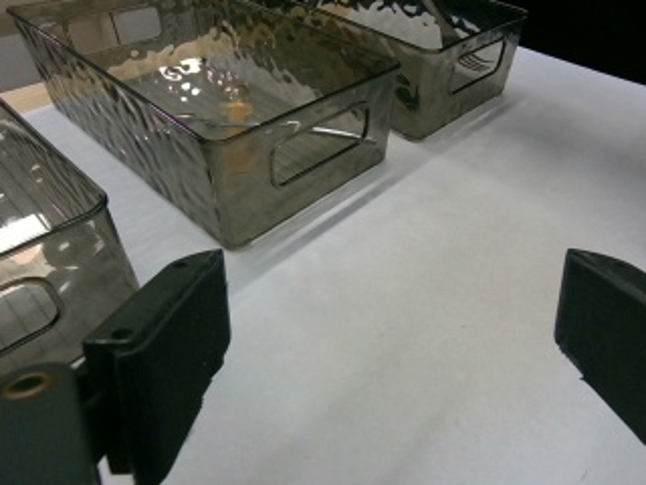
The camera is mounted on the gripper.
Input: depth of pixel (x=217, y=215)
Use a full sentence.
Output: Pixel (x=217, y=215) lies at roughly 0.255 metres from the camera.
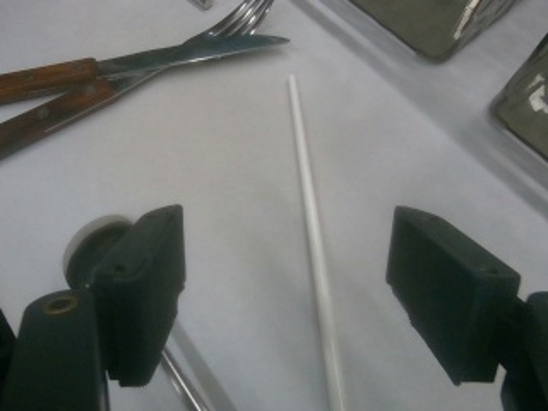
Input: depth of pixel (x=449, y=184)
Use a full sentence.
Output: Pixel (x=449, y=184) lies at roughly 0.183 metres from the camera.
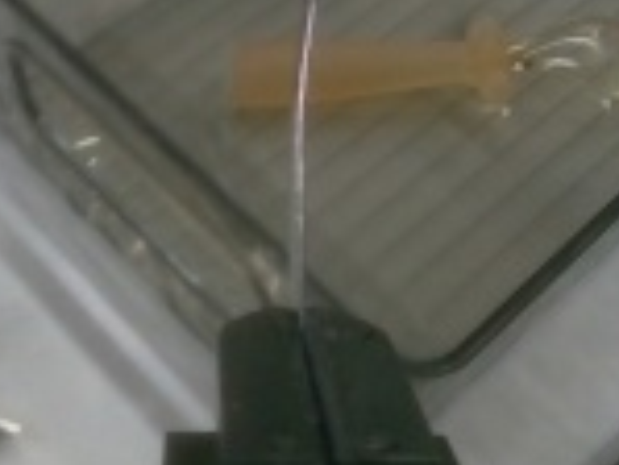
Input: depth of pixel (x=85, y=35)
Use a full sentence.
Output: Pixel (x=85, y=35) lies at roughly 0.269 metres from the camera.
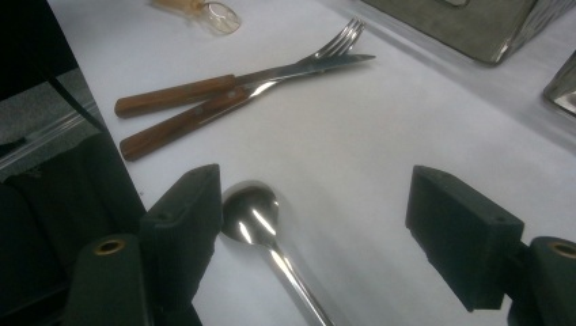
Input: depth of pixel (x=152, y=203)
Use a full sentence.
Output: Pixel (x=152, y=203) lies at roughly 0.190 metres from the camera.
